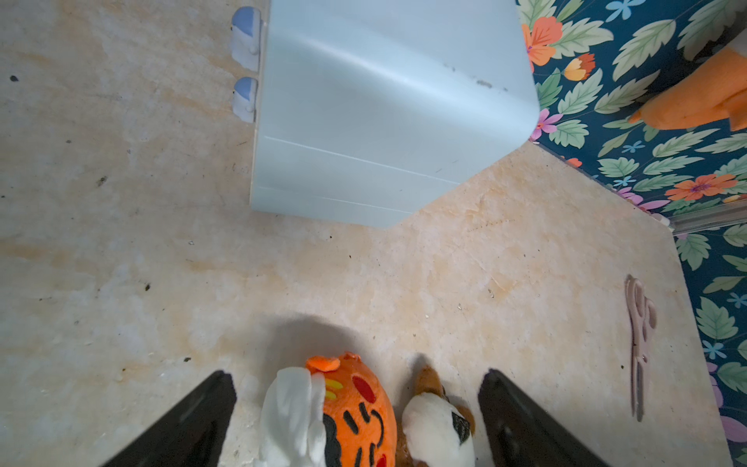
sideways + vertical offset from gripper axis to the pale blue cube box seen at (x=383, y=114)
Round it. To line the gripper up with the pale blue cube box seen at (x=383, y=114) in its own frame, it should move 1 cm right and 8 cm up.
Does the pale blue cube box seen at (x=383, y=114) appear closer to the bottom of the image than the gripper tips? No.
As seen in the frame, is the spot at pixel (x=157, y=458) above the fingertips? No.
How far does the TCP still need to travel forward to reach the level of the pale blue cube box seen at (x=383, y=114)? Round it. Only counting the approach direction, the pale blue cube box seen at (x=383, y=114) is forward of the fingertip plane by 6 cm.
